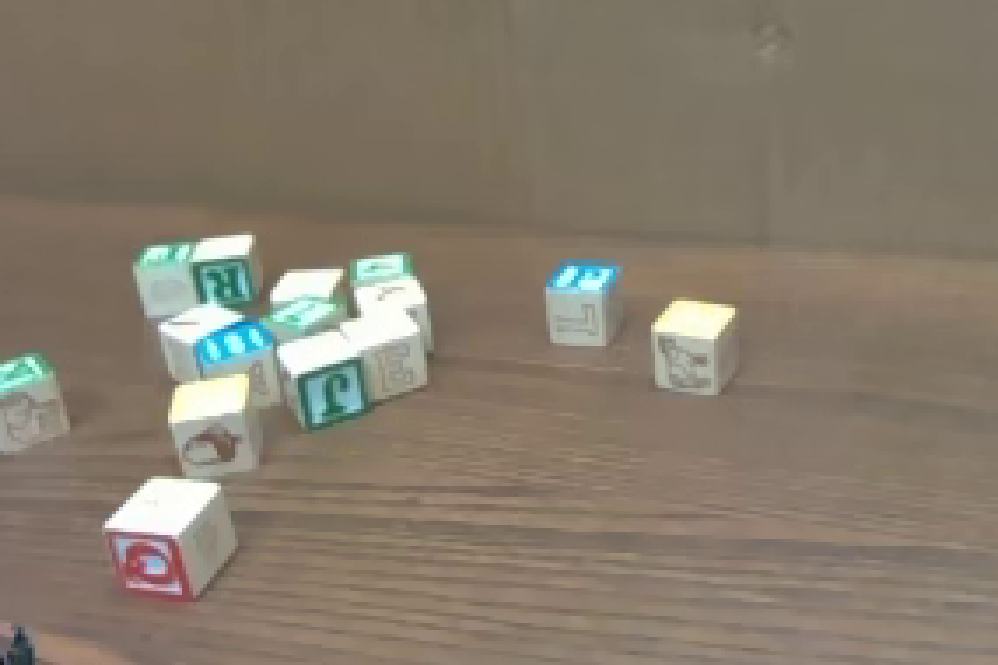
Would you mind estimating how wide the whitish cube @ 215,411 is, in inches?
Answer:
Approx. 1.3 inches.
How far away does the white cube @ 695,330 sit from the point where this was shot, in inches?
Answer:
Approx. 19.4 inches.
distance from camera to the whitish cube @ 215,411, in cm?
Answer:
Approx. 46.0 centimeters.
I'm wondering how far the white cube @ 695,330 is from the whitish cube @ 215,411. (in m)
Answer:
Approx. 0.202 meters.
